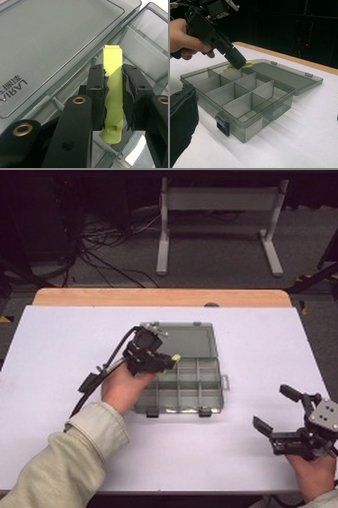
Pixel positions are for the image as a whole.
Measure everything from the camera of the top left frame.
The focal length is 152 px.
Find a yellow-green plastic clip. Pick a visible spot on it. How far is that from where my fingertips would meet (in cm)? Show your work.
Where the fingertips would meet: at (115, 92), depth: about 11.2 cm
Yellow-green plastic clip: at (113, 92), depth: about 9.6 cm
Ahead = object depth - fingertip depth = 9.6 - 11.2 = -1.6 cm
Right of the fingertips: about -0.3 cm
Down from the fingertips: about -0.1 cm
Total distance = sqrt(ahead^2 + right^2 + down^2) = sqrt((-1.6)^2 + (-0.3)^2 + (-0.1)^2) = 1.6 cm
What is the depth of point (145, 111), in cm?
7.9
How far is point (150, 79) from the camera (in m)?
0.18
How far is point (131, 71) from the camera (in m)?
0.09
